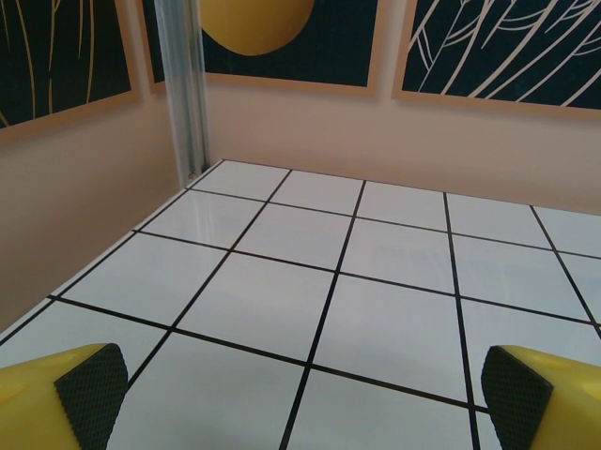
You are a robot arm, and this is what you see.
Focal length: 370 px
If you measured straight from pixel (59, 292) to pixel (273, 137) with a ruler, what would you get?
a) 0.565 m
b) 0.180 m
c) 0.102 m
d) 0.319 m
d)
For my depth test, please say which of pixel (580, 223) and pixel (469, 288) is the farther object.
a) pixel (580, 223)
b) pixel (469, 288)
a)
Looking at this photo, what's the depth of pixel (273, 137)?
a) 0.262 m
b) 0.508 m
b)
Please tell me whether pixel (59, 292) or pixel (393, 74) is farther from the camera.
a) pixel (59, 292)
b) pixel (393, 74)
b)
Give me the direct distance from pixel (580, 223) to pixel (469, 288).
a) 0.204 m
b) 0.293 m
a)
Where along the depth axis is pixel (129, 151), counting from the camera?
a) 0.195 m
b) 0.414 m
b)
